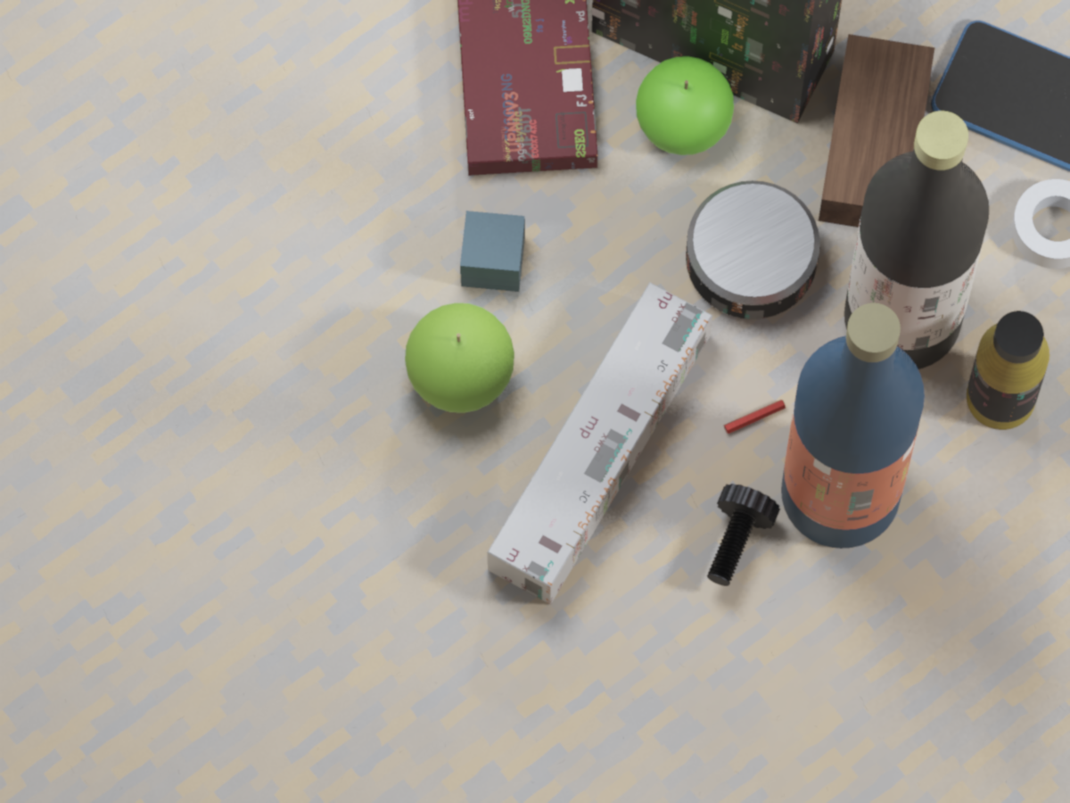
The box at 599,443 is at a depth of 2.82 m.
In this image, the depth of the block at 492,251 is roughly 2.86 m.
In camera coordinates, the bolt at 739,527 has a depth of 2.82 m.
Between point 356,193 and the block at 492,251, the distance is 0.11 m.
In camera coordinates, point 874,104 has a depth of 2.90 m.
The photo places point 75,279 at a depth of 2.90 m.
